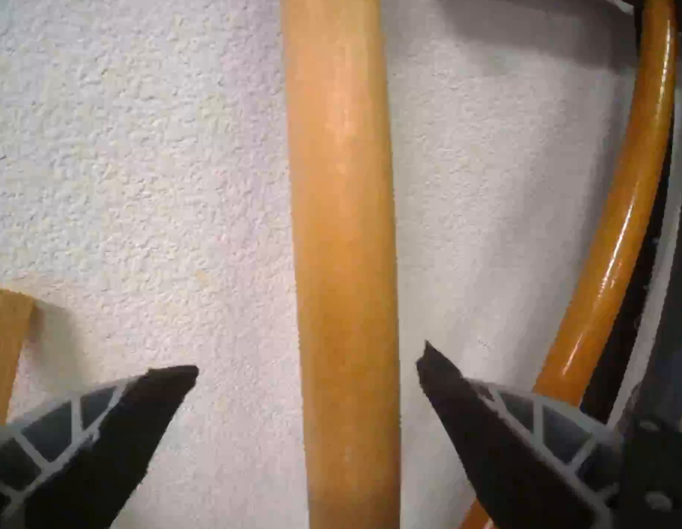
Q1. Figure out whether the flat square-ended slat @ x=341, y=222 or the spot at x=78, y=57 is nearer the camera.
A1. flat square-ended slat @ x=341, y=222

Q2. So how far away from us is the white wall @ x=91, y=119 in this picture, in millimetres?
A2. 143

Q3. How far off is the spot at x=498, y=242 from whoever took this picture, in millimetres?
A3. 247

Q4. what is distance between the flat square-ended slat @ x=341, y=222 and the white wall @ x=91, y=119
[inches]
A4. 5.2

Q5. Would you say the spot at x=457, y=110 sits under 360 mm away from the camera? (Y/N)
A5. Y

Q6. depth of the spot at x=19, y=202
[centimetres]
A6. 14.1

